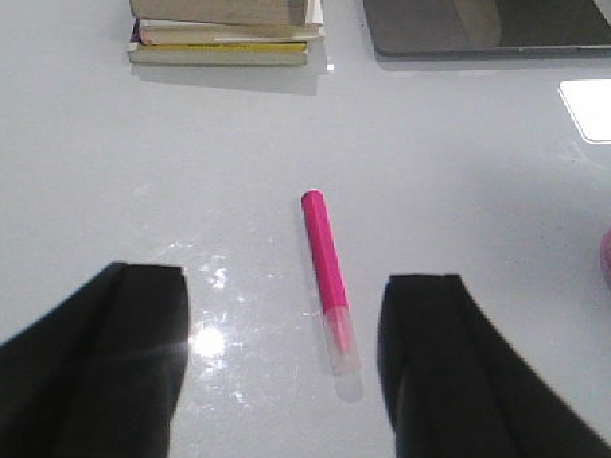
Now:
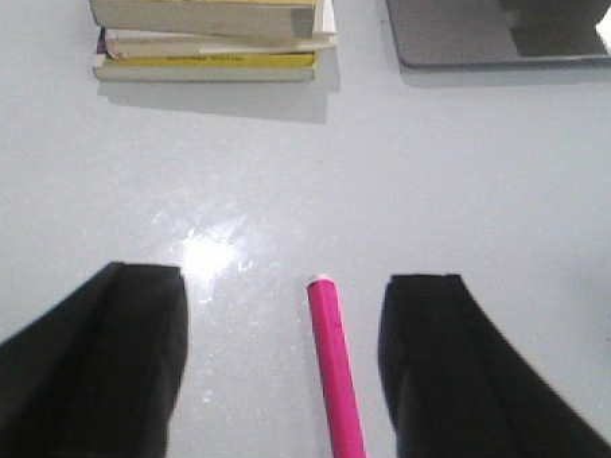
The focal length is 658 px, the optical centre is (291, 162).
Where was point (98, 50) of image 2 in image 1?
[132, 39]
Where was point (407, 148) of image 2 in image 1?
[383, 111]
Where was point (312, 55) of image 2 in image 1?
[305, 44]
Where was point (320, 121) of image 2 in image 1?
[312, 93]
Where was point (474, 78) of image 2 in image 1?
[437, 64]
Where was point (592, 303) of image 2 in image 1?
[532, 215]
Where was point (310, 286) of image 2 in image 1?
[305, 197]
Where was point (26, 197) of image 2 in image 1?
[73, 142]
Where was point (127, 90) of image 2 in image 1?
[154, 71]
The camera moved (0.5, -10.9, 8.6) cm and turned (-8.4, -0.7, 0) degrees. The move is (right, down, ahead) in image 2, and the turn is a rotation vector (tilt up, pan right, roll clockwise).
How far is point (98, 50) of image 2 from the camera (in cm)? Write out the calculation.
Match in image 1: (132, 39)
Lens distortion: small
With the camera's turn undone = (132, 39) rotated by (8.4, 0.7, 0) degrees = (134, -64)
Parallax in y = -64 - 50 = -114 px
Pixels from centre = -64 - 162 = -226 px
Depth = (focal length * move down - pixels from centre * move ahead) / parallax = (658 * (-10.9) - (-226) * 8.6) / (-114) = (-7172.2 - (-1943.6)) / (-114) = -5228.6 / (-114) = 45.9 cm
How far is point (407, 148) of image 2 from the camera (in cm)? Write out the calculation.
Match in image 1: (383, 111)
Lens distortion: small
With the camera's turn undone = (383, 111) rotated by (8.4, 0.7, 0) degrees = (393, 12)
Parallax in y = 12 - 148 = -136 px
Pixels from centre = 12 - 162 = -150 px
Depth = (focal length * move down - pixels from centre * move ahead) / parallax = (658 * (-10.9) - (-150) * 8.6) / (-136) = (-7172.2 - (-1290)) / (-136) = -5882.2 / (-136) = 43.3 cm
